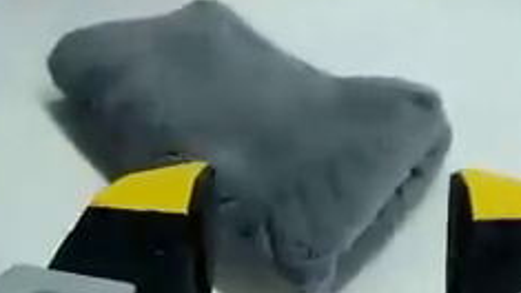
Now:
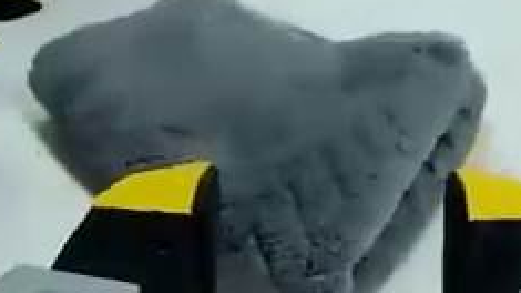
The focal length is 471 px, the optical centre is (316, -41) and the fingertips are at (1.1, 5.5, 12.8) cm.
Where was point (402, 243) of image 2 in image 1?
[376, 243]
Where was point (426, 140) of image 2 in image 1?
[402, 170]
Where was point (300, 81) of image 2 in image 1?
[305, 105]
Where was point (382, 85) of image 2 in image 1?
[373, 120]
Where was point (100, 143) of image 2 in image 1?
[126, 132]
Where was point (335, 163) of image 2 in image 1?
[335, 176]
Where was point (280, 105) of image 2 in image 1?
[288, 123]
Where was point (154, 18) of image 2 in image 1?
[170, 26]
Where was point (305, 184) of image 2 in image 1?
[309, 189]
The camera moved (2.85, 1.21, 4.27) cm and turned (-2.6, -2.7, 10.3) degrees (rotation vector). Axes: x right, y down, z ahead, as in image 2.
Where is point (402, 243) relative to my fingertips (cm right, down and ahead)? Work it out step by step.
Match in image 1: (376, 243)
Lens distortion: too large to triangulate
Depth ≈ 17.1 cm
Right of the camera ≈ 3.7 cm
Down from the camera ≈ 12.0 cm
From the fingertips = (right, down, depth) - fingertips = (3.7, 12.0, 17.1) - (1.1, 5.5, 12.8) = (2.6, 6.5, 4.3) cm
Between the fingers? no
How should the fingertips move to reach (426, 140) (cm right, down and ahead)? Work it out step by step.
Match in image 1: (402, 170)
Lens distortion: too large to triangulate
Depth ≈ 18.0 cm
Right of the camera ≈ 4.6 cm
Down from the camera ≈ 7.5 cm
From the fingertips = (right, down, depth) - fingertips = (4.6, 7.5, 18.0) - (1.1, 5.5, 12.8) = (3.5, 2.0, 5.2) cm
Between the fingers? no
